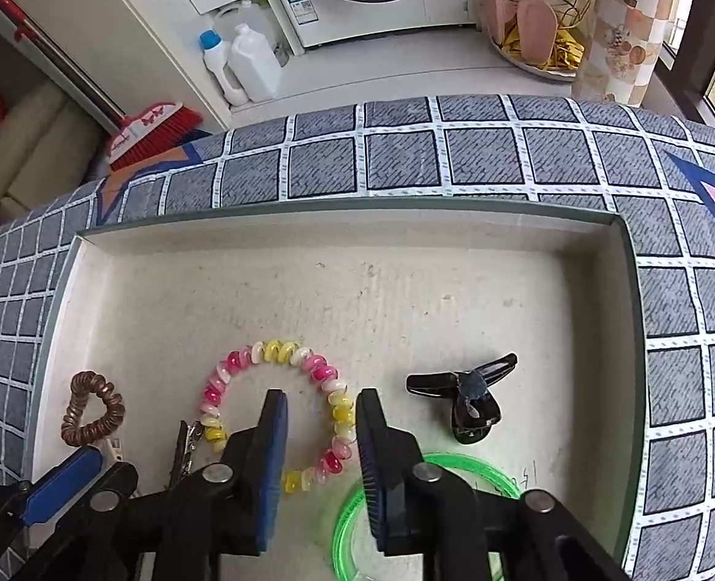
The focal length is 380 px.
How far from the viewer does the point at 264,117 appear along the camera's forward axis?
1.03 meters

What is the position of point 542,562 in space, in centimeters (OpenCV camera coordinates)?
(3.5, 4.8, 4.9)

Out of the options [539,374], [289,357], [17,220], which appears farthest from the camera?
[17,220]

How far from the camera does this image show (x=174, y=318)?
0.605ft

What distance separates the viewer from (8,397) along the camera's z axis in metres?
0.21

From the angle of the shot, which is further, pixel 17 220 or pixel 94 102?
pixel 94 102

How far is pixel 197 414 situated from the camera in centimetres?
16.2

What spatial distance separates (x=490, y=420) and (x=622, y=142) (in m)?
0.17

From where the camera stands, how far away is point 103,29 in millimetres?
596

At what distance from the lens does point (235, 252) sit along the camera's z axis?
18.9 centimetres

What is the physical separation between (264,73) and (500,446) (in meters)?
1.18

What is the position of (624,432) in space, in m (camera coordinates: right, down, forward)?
(0.097, 0.048, 0.102)

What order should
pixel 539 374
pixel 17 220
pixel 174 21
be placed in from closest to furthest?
pixel 539 374 → pixel 17 220 → pixel 174 21

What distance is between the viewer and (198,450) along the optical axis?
15.3 cm

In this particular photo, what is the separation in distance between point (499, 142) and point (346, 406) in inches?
5.90

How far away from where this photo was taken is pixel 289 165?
0.653 feet

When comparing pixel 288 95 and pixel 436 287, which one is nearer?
pixel 436 287

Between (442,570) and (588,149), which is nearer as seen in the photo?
(442,570)

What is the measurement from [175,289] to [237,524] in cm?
15.5

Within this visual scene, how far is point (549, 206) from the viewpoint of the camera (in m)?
0.13

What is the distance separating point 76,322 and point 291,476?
0.17m

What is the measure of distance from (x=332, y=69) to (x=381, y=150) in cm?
106.3

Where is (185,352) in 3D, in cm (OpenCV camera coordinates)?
(-8.7, 3.1, 17.5)
